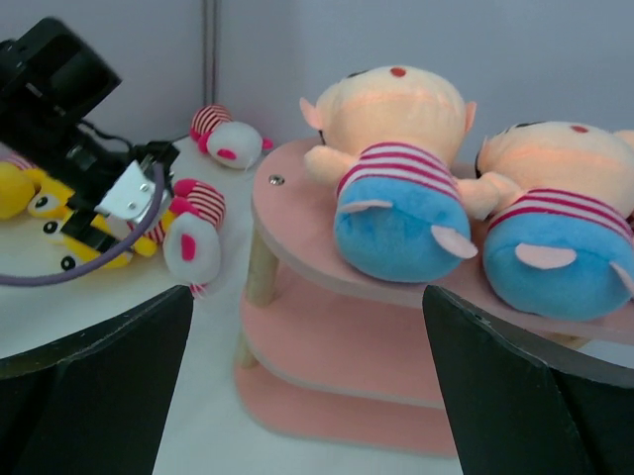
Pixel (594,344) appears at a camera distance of 652 mm.
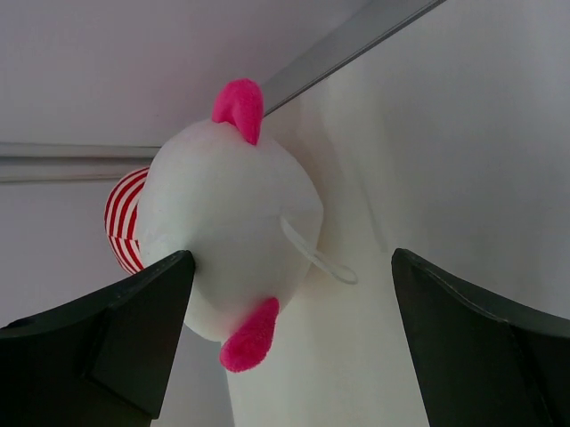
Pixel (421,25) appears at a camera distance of 150 mm.
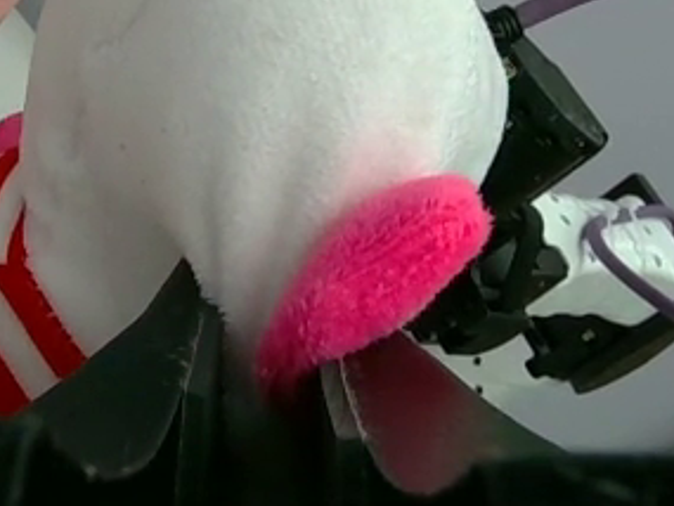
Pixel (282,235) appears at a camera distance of 115 mm.
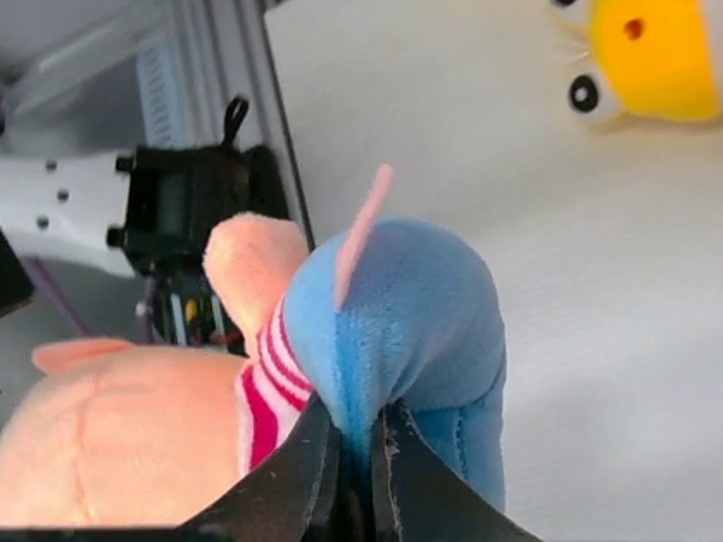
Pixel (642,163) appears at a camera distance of 446 mm.
